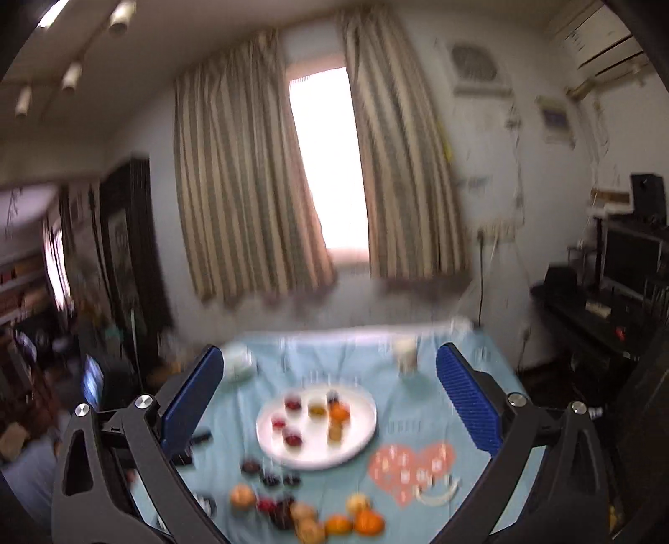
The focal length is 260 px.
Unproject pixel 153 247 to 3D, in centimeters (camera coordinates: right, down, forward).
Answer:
(-125.4, -18.2, 149.9)

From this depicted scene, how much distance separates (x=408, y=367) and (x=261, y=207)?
1.003m

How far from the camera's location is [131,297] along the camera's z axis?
145.0cm

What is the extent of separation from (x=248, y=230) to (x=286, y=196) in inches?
10.41

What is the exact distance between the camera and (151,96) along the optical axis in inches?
49.75

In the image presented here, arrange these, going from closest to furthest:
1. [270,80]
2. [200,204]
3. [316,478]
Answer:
[316,478], [270,80], [200,204]

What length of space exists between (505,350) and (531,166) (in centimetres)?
103.2

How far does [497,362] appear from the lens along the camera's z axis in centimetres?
53.7

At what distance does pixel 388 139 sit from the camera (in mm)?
978

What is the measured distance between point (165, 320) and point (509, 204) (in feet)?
7.509

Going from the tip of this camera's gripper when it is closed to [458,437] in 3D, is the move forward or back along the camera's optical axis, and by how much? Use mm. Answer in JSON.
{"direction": "forward", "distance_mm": 235}

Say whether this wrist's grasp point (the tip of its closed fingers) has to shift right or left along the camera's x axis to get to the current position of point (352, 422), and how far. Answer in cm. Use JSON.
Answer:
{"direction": "right", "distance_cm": 4.5}

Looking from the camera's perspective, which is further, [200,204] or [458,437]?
[200,204]

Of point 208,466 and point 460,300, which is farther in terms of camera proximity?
point 460,300

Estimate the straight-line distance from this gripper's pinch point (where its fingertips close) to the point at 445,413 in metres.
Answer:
0.464

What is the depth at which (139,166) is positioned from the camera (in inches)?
51.21

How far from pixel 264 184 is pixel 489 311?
131.8cm

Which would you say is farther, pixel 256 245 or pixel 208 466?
pixel 256 245

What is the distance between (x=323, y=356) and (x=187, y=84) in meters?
1.765

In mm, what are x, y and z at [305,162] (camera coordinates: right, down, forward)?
(-126, -550, 1194)

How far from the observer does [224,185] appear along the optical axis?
1.295 m

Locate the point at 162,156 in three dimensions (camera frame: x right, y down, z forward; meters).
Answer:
(-1.156, -0.803, 1.355)

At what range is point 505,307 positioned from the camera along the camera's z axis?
1.142m

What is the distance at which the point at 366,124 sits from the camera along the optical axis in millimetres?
1008

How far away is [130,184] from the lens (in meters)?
1.264

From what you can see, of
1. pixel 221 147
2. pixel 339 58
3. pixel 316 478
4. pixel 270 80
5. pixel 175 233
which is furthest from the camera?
pixel 175 233

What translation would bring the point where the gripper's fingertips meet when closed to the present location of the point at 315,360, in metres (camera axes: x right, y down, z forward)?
(-0.048, 0.233, 0.636)
